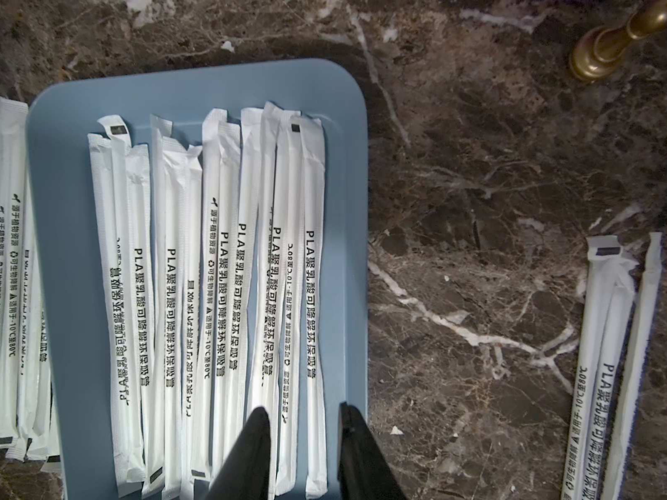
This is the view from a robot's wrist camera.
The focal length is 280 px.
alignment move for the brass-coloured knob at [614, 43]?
6.4 inches to the right and 4.5 inches up.

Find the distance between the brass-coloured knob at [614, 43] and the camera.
Around 5.7 inches.

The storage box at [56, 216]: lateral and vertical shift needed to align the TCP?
5.6 inches to the left and 1.4 inches up.

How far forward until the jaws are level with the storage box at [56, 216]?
Around 3.6 inches.

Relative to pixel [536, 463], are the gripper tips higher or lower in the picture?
Higher.

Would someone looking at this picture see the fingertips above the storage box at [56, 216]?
No.

